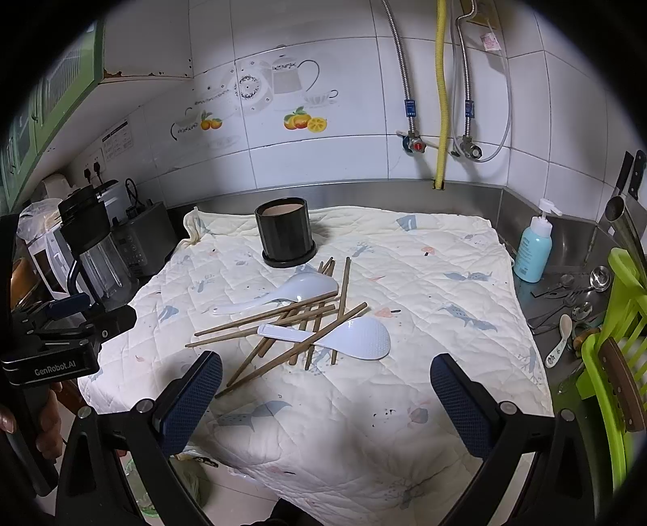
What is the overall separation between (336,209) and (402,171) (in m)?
0.186

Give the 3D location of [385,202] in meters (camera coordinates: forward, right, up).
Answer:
(0.556, 0.144, 0.181)

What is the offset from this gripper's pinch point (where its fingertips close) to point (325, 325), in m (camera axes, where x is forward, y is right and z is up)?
(0.218, -0.001, -0.029)

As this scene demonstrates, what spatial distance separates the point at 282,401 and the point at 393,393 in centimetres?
12.5

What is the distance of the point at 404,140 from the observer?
474 mm

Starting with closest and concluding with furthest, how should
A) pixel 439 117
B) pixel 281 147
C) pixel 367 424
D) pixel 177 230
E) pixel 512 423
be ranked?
1. pixel 512 423
2. pixel 367 424
3. pixel 439 117
4. pixel 281 147
5. pixel 177 230

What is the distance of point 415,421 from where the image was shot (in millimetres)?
212

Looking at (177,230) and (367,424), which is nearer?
(367,424)

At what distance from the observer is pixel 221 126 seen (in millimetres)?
499

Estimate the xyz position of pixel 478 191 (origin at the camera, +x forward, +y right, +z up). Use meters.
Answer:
(0.499, 0.377, 0.214)

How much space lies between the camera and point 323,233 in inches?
22.85

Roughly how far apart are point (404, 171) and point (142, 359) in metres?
0.661

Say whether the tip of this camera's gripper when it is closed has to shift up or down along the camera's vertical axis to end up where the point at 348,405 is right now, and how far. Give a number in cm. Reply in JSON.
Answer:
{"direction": "down", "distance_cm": 10.0}

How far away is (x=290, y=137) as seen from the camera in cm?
51.2

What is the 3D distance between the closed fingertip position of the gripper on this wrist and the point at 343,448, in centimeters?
15.1

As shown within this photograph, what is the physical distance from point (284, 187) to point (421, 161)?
0.340m

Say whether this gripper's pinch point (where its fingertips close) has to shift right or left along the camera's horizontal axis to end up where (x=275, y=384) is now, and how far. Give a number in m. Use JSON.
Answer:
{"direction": "left", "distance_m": 0.060}

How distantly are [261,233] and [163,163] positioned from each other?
1.484 feet

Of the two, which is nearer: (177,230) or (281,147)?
(281,147)

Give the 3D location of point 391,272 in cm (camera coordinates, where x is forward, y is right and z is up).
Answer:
(43.0, 11.8, 1.2)

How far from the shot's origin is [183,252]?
601 mm

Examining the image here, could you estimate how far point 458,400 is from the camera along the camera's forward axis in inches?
3.01

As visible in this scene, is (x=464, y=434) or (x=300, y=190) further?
(x=300, y=190)

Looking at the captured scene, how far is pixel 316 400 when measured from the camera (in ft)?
0.830

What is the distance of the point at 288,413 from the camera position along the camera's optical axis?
242 mm

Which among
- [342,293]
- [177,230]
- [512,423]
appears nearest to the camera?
[512,423]

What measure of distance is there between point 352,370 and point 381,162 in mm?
464
